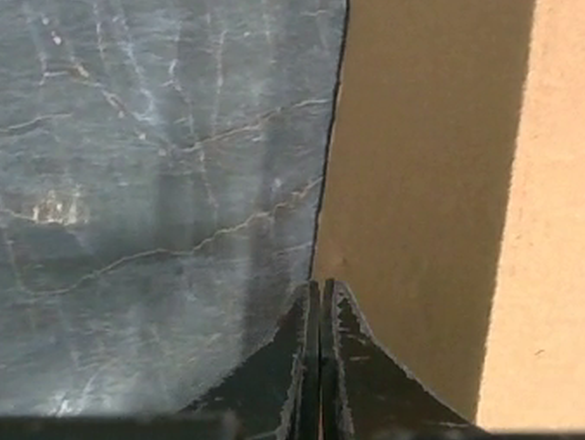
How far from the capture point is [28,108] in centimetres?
13.8

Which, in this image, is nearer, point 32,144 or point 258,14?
point 32,144

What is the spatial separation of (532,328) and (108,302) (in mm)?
94

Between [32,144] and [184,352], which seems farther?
[184,352]

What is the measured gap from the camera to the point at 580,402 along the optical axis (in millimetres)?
163

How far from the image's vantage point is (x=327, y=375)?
3.91 inches

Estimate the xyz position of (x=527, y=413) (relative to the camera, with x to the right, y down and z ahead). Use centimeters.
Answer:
(5.3, 4.3, 15.0)

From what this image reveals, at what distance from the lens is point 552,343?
5.99 inches

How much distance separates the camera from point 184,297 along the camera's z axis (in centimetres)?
16.4

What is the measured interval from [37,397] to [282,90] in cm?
9.2

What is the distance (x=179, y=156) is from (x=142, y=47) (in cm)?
2.6

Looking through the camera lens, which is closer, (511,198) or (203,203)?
(511,198)

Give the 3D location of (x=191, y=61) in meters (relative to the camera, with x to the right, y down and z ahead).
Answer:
(-0.023, -0.037, 0.158)

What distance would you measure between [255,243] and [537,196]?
7.1 centimetres

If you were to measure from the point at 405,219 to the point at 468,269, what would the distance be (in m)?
0.021

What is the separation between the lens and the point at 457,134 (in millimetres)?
146

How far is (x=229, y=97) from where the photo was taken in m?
0.165

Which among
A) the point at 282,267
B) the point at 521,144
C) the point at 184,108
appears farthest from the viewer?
the point at 282,267

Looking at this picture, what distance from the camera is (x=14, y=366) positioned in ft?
0.469

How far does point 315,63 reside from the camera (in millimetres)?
178

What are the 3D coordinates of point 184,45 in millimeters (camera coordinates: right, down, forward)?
(-25, -40, 157)

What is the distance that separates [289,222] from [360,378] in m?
0.088

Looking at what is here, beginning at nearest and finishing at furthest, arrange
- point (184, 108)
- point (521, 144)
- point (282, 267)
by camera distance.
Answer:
point (521, 144), point (184, 108), point (282, 267)
